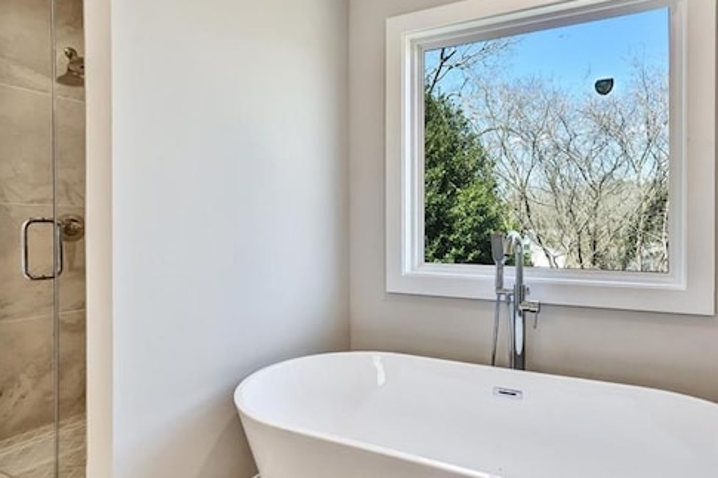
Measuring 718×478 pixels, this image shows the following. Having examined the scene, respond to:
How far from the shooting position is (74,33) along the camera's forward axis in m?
1.87

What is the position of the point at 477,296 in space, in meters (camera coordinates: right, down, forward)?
(0.56, 0.27, 2.17)

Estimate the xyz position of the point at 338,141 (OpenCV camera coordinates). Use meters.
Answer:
(-0.10, -0.51, 2.46)

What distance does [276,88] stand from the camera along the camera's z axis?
209 cm

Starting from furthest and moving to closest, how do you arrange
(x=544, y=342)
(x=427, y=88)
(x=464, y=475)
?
(x=427, y=88)
(x=544, y=342)
(x=464, y=475)

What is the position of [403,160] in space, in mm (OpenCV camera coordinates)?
(230, -397, 2359)

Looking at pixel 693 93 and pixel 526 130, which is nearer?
pixel 693 93

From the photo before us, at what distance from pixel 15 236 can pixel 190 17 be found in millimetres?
1288

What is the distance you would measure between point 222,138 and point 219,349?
0.81 meters

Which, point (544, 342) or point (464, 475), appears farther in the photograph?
point (544, 342)

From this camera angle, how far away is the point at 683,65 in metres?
1.72

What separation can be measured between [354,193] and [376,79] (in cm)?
61

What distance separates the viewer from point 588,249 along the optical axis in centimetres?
205

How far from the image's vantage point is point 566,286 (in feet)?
6.43

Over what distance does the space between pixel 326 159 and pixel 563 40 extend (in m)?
1.26

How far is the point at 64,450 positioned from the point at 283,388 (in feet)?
2.71

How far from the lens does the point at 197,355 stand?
178 cm

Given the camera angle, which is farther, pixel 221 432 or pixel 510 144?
pixel 510 144

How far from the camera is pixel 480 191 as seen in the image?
2.33 meters

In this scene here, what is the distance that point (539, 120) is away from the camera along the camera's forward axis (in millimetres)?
2167

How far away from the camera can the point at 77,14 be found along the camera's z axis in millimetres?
1772

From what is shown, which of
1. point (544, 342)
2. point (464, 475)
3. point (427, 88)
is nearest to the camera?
point (464, 475)

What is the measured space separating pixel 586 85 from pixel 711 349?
3.99 ft
